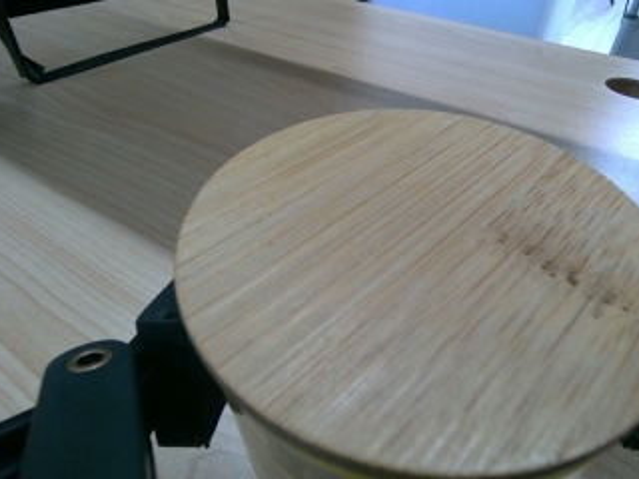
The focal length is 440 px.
[request] What's the camera depth reading for the spot at (254, 30), in millimetres? Roughly is fine.
[reply] 443mm
[request] Can you tell how far the spot at (352, 64) is from the camera, in millimetres? Roughly is fine.
[reply] 376mm
[request] distance from camera to the spot at (56, 292), in millimetres? Roughly is fine.
[reply] 183mm
[request] How far is it from the spot at (216, 444) over to the spot at (352, 64), in millimetres? Roughly is fine.
[reply] 329mm
[request] The spot at (436, 58): more than 500mm from the lens or not?
[reply] no
[request] What's the depth to the spot at (196, 180), in millimetres? Roughly is fine.
[reply] 243mm
